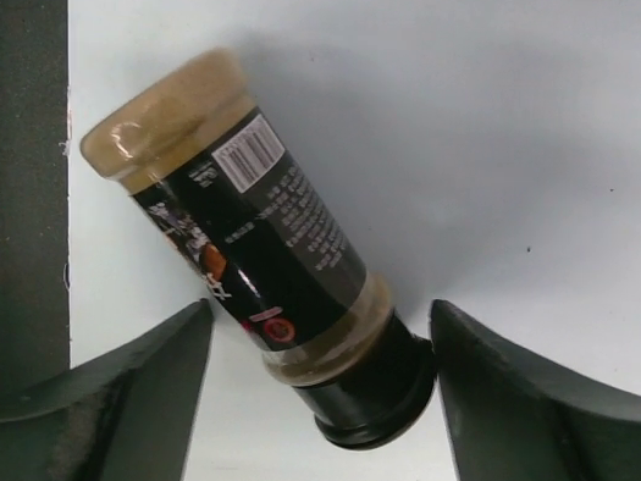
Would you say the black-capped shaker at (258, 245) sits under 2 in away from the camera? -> No
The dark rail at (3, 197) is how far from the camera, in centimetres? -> 14 cm
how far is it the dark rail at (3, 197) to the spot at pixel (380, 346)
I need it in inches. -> 5 in
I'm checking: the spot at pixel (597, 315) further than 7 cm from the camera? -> Yes
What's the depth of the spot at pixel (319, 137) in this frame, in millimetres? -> 136 mm
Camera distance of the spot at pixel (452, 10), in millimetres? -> 126 mm
